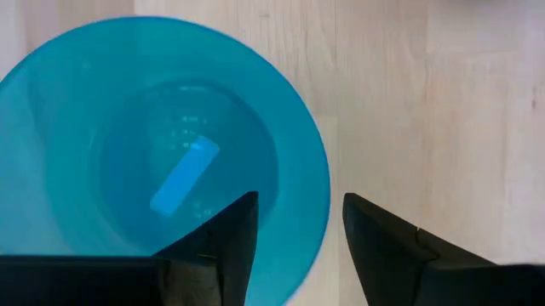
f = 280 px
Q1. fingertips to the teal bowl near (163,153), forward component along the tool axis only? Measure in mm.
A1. 31 millimetres

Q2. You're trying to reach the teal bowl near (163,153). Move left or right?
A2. Left

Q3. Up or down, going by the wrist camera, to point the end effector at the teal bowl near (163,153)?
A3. Up

